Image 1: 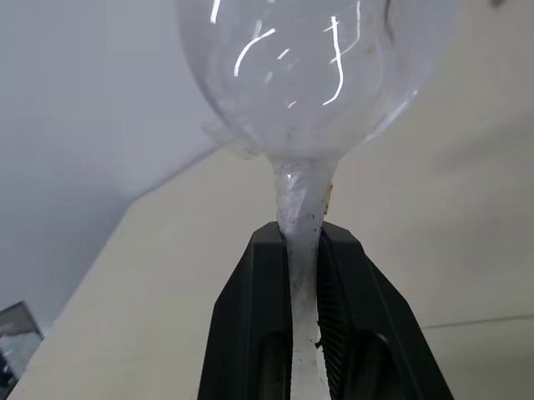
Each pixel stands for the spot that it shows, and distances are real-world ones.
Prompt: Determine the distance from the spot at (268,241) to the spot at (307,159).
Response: Around 0.021 metres

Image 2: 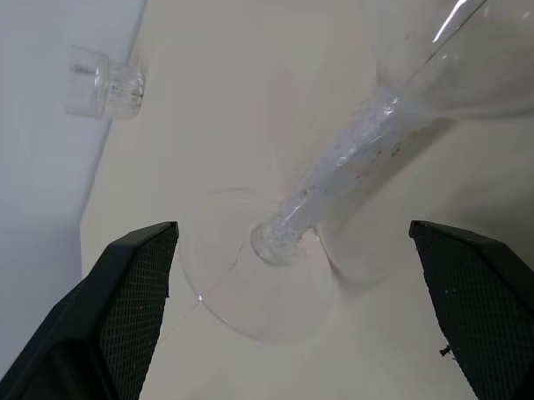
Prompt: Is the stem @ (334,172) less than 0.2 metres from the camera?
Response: Yes

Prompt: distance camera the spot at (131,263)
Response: Around 0.068 metres

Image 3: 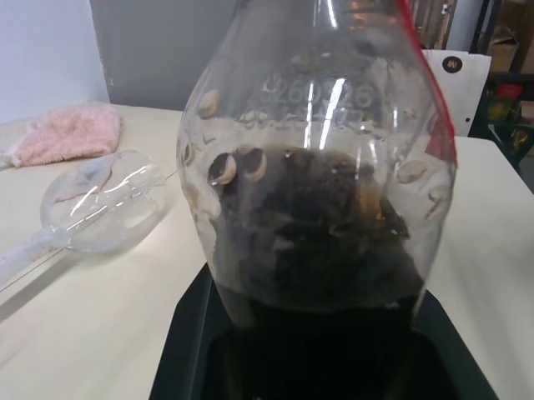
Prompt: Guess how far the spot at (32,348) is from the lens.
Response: Around 0.201 metres

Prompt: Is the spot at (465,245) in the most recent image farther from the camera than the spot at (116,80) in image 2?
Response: No

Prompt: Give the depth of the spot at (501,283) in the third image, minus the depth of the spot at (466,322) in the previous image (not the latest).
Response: 0.171 metres

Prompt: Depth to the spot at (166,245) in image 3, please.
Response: Around 0.287 metres

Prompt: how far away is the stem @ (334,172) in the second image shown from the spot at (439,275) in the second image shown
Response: Around 0.064 metres

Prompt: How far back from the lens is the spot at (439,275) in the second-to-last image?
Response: Around 0.088 metres

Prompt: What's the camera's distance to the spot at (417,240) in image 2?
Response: Around 0.101 metres

